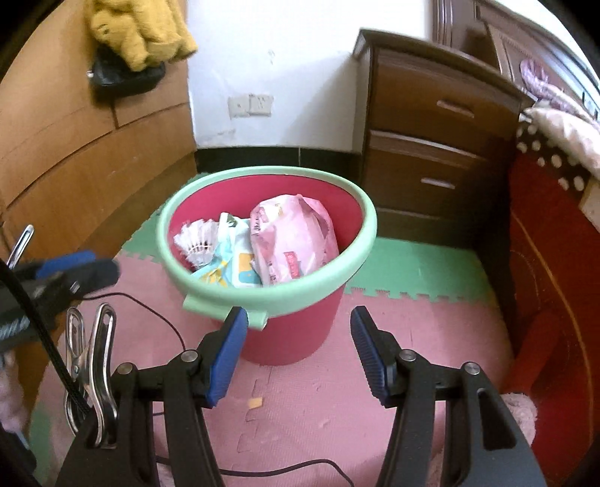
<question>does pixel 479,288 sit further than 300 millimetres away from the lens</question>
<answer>Yes</answer>
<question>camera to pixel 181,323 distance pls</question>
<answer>406 millimetres</answer>
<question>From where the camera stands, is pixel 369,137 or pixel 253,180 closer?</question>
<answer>Pixel 253,180</answer>
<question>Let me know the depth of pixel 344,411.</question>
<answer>296 millimetres</answer>
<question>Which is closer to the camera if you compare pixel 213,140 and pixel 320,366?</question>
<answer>Pixel 320,366</answer>
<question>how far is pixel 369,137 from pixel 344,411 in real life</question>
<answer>529 millimetres</answer>
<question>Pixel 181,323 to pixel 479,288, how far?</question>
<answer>722 millimetres</answer>
